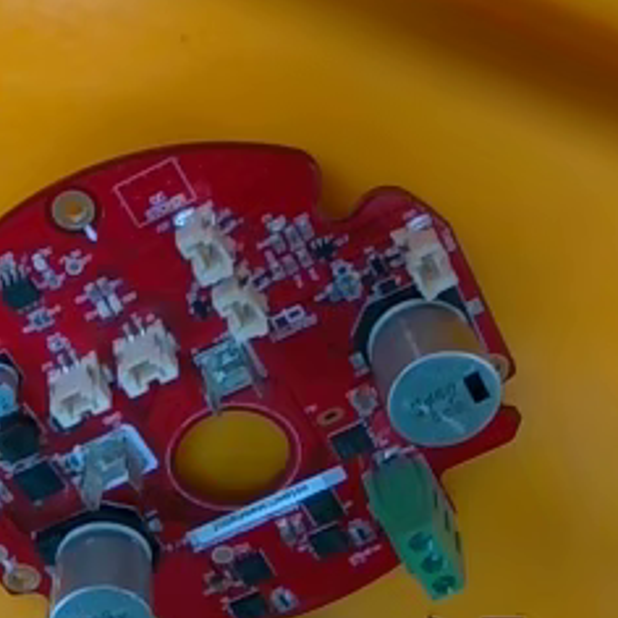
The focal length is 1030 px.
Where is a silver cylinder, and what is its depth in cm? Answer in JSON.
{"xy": [103, 590], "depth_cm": 15.2}
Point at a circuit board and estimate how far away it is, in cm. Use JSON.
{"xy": [79, 344], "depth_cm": 15.2}
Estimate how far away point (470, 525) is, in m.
0.17
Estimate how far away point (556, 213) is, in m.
0.16
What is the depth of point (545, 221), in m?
0.16
